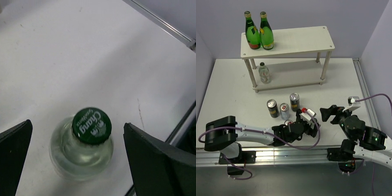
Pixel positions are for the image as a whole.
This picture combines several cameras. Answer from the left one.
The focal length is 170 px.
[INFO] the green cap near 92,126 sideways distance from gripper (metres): right: 0.012
